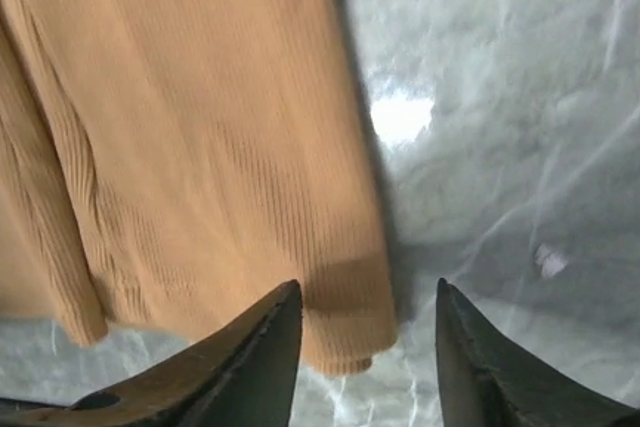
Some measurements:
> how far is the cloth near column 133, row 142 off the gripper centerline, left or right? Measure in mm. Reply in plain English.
To be in line with the cloth near column 133, row 142, the fingertips should slide 70mm left.
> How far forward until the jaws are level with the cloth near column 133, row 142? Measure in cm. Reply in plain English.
To be level with the cloth near column 133, row 142, the gripper must still advance 4.7cm.
